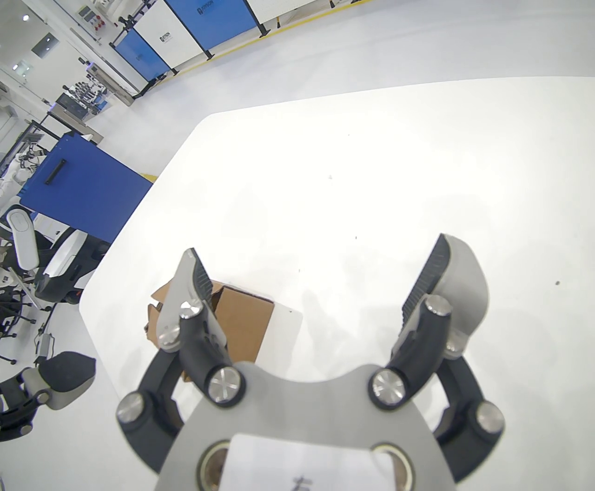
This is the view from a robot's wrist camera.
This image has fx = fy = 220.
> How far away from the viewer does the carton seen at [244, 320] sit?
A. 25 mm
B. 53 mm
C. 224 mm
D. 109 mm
C.
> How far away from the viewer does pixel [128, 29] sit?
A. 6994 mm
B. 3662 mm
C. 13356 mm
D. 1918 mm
B.
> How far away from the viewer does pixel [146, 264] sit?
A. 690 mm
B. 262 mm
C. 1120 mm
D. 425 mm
D.
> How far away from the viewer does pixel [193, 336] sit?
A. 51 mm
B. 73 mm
B.
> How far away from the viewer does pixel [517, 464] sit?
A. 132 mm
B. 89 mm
A.
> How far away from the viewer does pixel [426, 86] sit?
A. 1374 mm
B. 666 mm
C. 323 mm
C.
